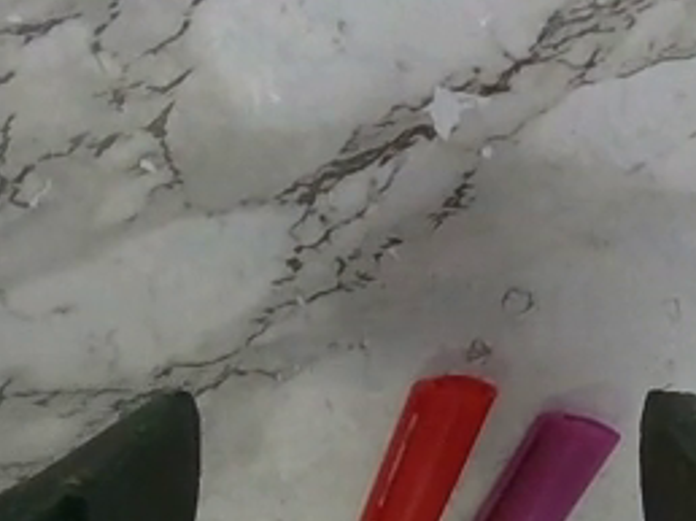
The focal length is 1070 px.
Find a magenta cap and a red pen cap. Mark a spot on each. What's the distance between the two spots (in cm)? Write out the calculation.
Magenta cap: pixel (562, 452), depth ≈ 19.4 cm
Red pen cap: pixel (443, 419), depth ≈ 19.3 cm
Offset across the image ≈ 2.2 cm
Depth offset = 19.4 − 19.3 = 0.1 cm
Straight-line distance = √(offset across the image² + depth offset²) = √(2.2² + 0.1²) = 2.2 cm
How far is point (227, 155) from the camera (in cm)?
19.4
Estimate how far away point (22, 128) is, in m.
0.194
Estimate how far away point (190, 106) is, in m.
0.193
